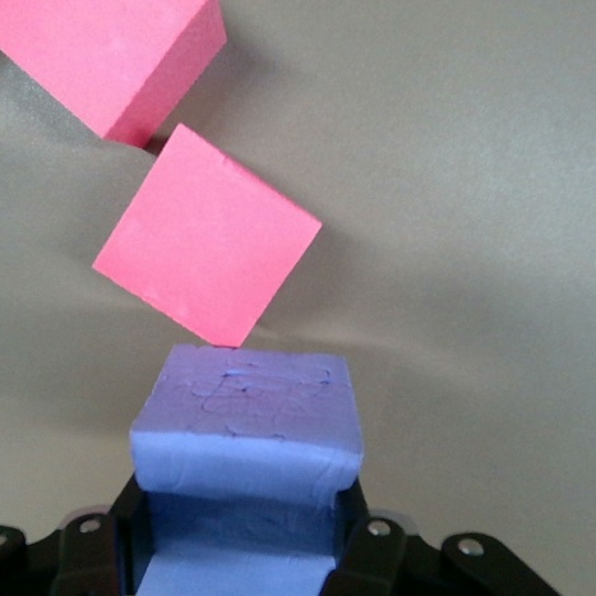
Moving the block at column 207, row 241 the greatest distance sideways to touch a side border, which border, right or left, would it touch? Right.
Pulling the block at column 207, row 241 to centre it in the picture: is the trailing edge its left or right side? Left.
